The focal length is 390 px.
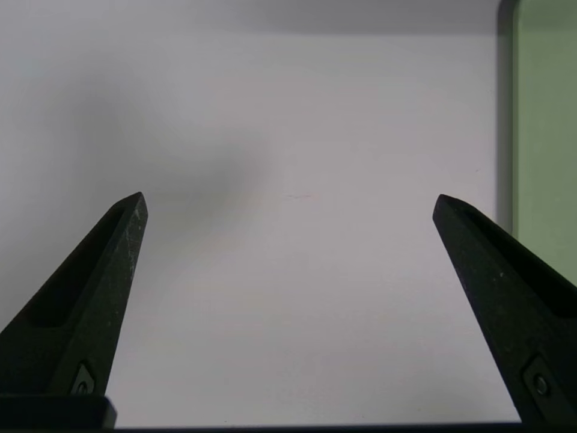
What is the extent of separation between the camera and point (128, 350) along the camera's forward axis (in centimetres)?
28.7

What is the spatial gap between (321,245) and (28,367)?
0.789ft

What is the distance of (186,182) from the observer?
0.299 metres

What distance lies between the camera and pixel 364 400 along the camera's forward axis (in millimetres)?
281

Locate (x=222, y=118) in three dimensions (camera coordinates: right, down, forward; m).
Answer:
(-0.053, -0.077, 0.304)

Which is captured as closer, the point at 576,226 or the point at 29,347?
the point at 29,347

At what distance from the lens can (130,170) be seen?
30.1cm

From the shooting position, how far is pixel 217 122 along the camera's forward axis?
304 mm

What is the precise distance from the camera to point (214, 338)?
11.29 inches

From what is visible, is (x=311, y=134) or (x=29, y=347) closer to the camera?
(x=29, y=347)

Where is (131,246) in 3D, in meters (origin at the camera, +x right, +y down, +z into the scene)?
(-0.044, 0.008, 0.105)

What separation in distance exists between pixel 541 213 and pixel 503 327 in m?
0.239

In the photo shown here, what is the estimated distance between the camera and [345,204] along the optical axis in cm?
29.5

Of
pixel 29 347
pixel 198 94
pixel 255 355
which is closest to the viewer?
pixel 29 347

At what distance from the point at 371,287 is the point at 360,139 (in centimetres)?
11.1

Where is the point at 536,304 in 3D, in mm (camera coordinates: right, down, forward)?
(51, 18, 83)

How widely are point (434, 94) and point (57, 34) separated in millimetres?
313

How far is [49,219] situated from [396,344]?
28.5 cm

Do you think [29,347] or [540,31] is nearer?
[29,347]

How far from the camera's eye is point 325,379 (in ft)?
0.928

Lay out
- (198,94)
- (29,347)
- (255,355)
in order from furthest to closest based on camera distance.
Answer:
1. (198,94)
2. (255,355)
3. (29,347)

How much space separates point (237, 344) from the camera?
28.6 centimetres

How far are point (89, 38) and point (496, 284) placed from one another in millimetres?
349
